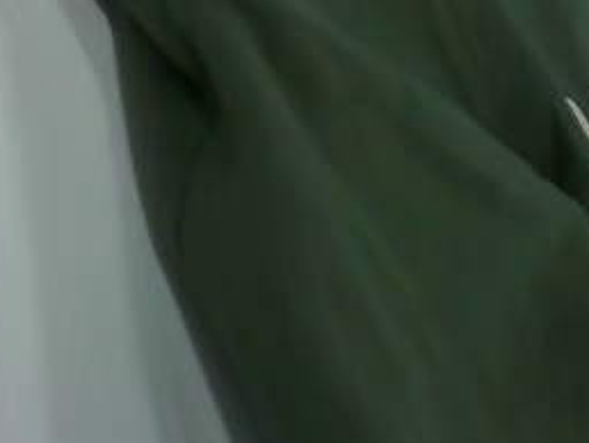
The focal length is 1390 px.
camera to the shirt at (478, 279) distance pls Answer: 0.270 metres
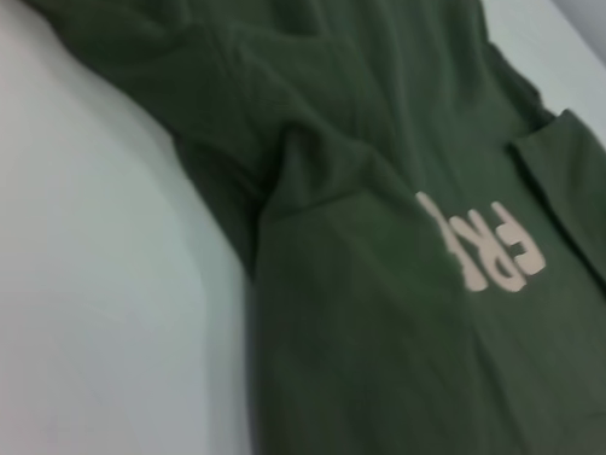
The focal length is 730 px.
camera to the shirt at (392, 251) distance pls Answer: 0.266 metres
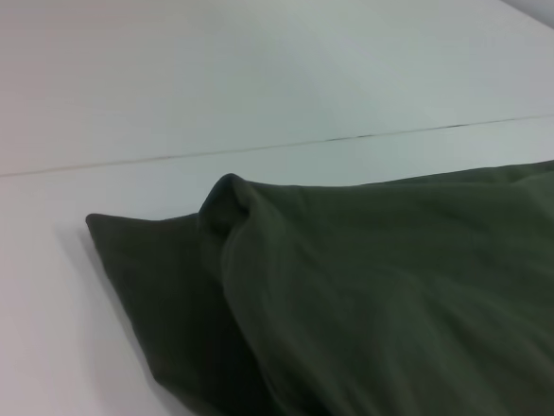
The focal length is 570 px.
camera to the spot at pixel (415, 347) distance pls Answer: 0.295 metres
